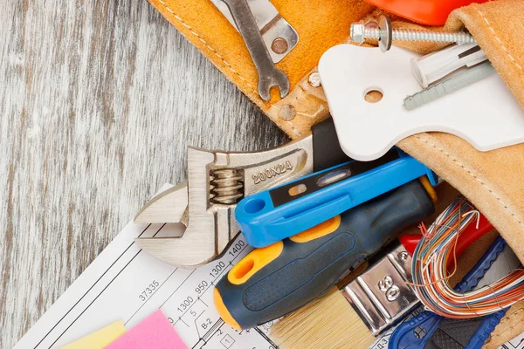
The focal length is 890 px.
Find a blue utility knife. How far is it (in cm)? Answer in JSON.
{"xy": [322, 196], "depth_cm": 40.5}
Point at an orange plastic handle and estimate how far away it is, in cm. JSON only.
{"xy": [462, 239], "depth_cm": 41.9}
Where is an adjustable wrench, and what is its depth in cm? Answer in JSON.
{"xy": [227, 190], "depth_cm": 42.0}
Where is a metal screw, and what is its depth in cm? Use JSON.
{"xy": [403, 35], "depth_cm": 38.5}
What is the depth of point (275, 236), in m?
0.41
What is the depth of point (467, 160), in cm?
39.6
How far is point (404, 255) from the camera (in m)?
0.42
